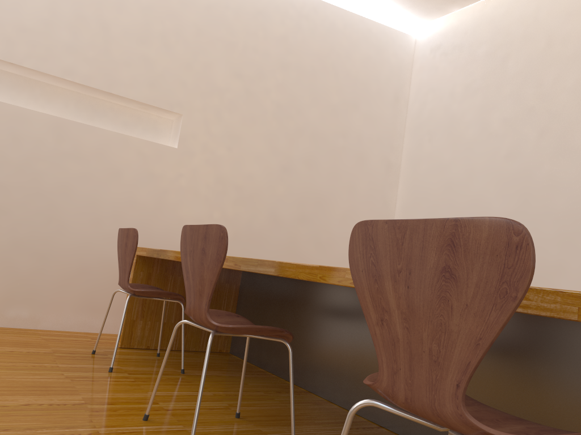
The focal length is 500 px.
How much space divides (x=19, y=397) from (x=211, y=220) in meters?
2.19

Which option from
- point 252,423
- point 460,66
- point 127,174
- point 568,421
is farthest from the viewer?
point 460,66

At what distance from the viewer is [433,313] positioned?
2.58 feet

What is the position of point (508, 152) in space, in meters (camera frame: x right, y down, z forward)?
(1.70, -0.51, 3.93)

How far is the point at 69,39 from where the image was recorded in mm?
3357

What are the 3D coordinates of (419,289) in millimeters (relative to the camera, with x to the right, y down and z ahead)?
(208, 116, 810)

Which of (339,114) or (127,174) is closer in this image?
(127,174)

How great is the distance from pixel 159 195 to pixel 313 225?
1372 mm

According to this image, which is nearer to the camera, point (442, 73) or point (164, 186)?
point (164, 186)

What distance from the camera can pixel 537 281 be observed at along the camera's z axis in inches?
139

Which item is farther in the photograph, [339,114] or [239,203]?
[339,114]

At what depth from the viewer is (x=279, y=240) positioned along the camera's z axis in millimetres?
4186

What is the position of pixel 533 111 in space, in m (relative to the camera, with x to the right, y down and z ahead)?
(1.84, -0.81, 3.82)

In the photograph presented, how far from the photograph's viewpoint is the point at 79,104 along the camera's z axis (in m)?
3.59

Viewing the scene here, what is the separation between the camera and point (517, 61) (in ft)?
13.2

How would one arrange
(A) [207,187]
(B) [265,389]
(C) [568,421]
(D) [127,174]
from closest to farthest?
(C) [568,421] < (B) [265,389] < (D) [127,174] < (A) [207,187]

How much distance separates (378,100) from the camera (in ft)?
15.8

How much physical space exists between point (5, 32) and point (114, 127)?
895 mm

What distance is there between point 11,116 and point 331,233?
8.56 feet

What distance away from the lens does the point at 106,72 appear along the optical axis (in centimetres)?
348

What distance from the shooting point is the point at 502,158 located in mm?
3973

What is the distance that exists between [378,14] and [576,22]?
1880mm

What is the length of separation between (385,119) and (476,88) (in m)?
0.88
